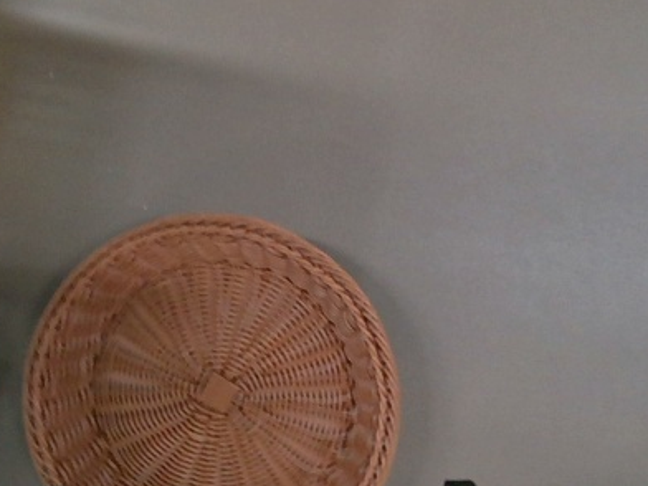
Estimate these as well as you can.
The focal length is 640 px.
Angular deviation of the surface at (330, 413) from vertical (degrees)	87
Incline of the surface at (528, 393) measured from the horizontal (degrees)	0
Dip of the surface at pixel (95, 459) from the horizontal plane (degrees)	53
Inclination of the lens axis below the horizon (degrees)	86
